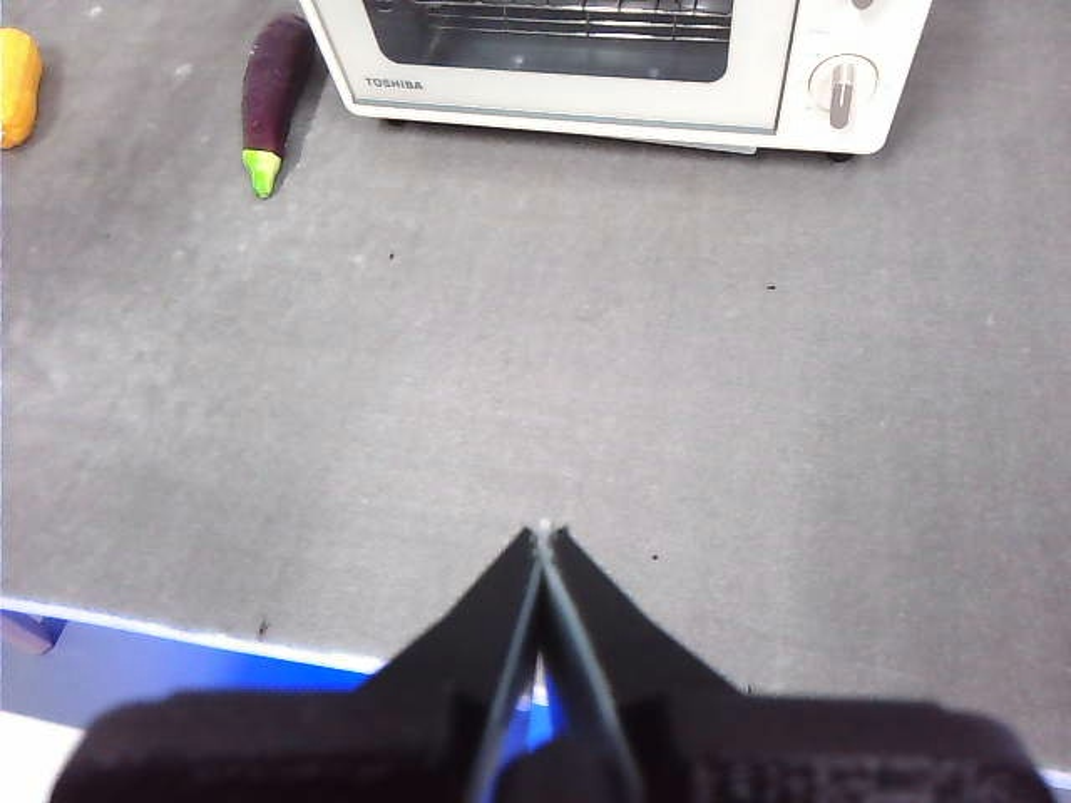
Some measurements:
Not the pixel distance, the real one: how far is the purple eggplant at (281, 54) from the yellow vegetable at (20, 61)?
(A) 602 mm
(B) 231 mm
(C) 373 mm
(B) 231 mm
